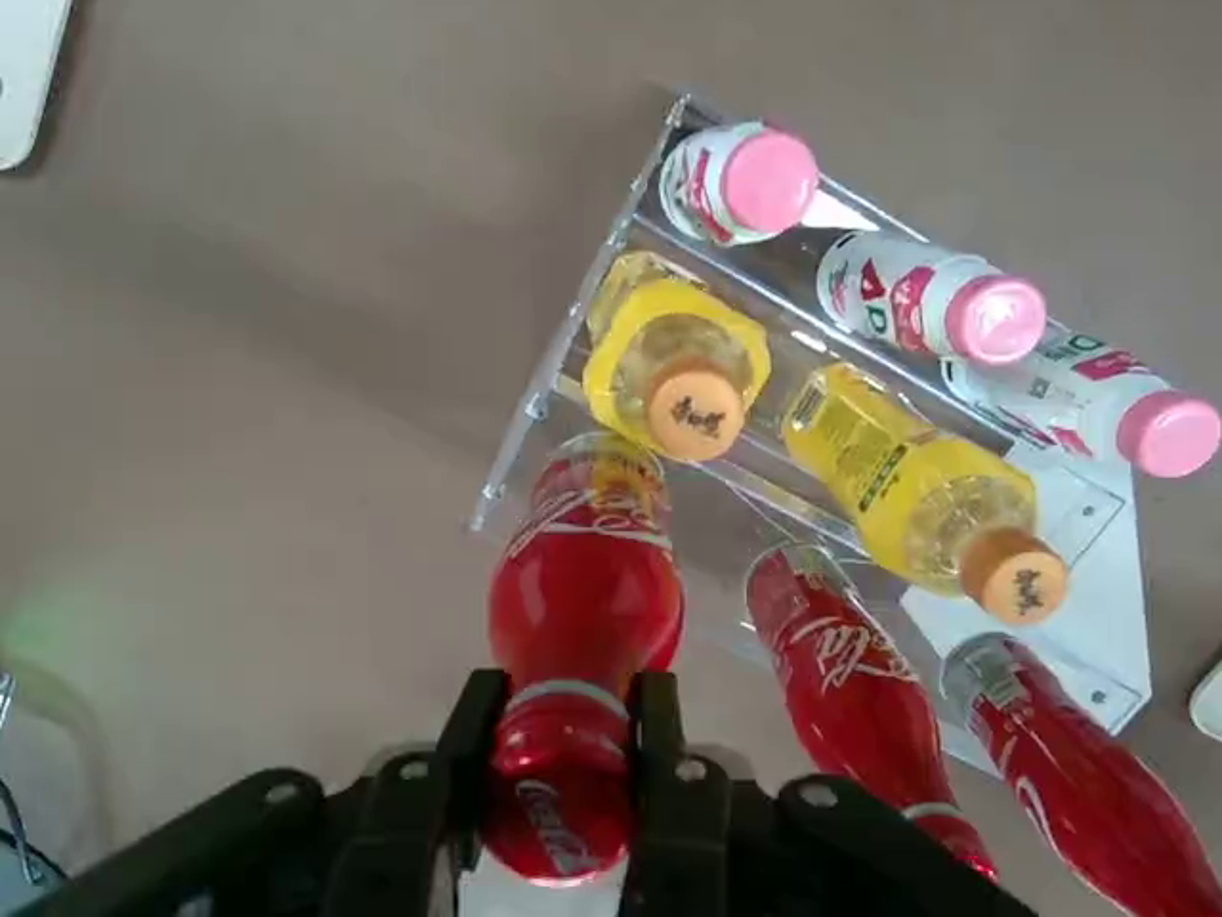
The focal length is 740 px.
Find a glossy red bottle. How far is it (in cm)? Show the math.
Location: (583, 604)
Edges: (496, 658), (672, 661)
Span in pixels = √((672 - 496)² + (661 - 658)²) = 176 px
Real span ≈ 3.9 cm
Depth = focal length · real span / span in pixels = 740 · 3.9 / 176 = 16.4 cm
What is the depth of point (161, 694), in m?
0.616
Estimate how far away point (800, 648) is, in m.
0.300
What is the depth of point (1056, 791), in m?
0.311
